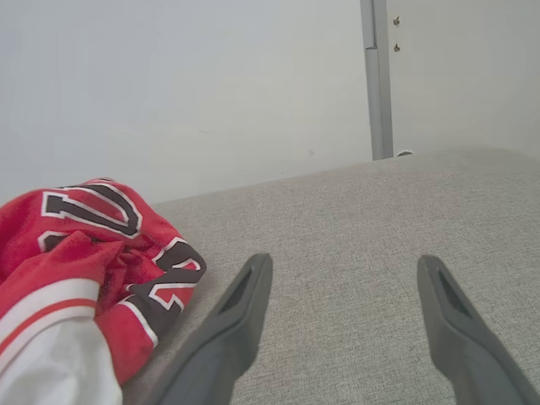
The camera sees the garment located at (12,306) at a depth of 0.167 m.
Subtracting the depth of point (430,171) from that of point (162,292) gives -0.135 m.
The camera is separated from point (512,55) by 0.546 m.
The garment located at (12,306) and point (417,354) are 0.184 m apart.
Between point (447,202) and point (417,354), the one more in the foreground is point (417,354).
